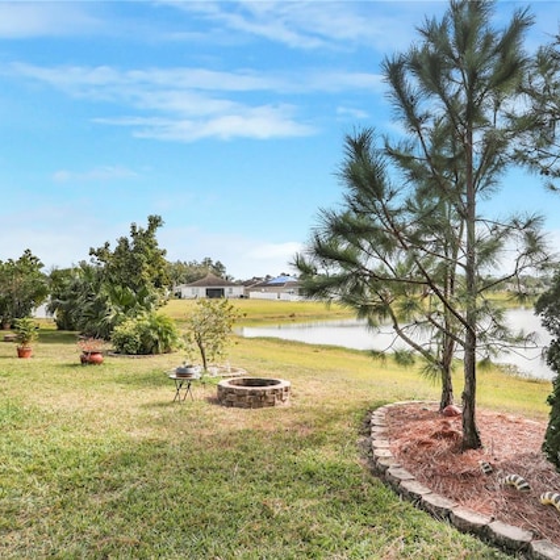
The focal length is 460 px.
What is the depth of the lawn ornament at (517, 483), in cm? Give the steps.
Endpoints: (501, 478), (530, 489)
Actual span ≈ 25.4 cm
Span in the image = √((530 − 501)² + (489 − 478)²) = 31 px
Depth = focal length × actual span ÷ span in the image = 460 × 25.4 ÷ 31 = 376.9 cm
